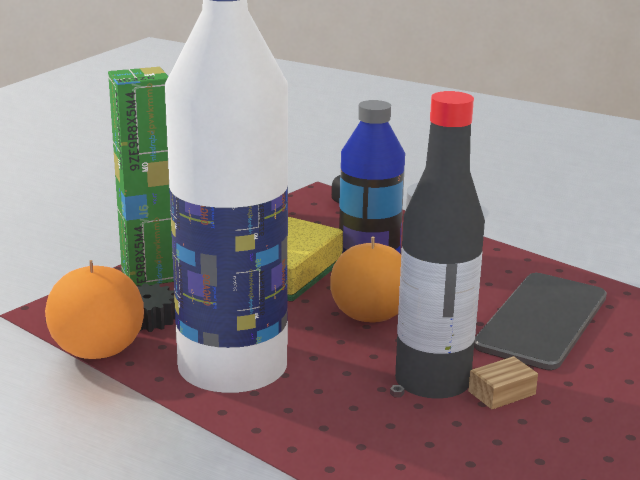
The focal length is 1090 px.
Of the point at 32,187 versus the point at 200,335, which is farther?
the point at 32,187

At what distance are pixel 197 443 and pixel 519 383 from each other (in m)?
0.246

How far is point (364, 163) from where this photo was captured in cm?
99.3

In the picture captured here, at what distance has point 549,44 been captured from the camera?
329.0cm

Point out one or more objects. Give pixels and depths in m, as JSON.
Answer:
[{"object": "phone", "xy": [541, 321], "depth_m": 0.931}, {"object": "block", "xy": [503, 382], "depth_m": 0.817}]

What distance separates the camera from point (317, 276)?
3.303ft

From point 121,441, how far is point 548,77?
2.766 metres

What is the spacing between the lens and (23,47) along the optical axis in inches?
128.25

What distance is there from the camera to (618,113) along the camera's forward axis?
338.8cm

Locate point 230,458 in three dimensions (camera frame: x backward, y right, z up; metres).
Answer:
(-0.764, -0.063, -0.154)

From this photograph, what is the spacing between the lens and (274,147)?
0.772 metres

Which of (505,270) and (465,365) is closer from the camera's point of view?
(465,365)

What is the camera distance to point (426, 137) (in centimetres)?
138.4

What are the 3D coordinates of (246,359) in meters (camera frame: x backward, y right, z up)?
(-0.828, -0.056, -0.091)

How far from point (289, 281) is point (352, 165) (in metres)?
0.125

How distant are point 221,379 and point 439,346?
168 millimetres

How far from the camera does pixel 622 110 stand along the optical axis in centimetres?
338.4

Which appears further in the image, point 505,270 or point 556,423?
point 505,270
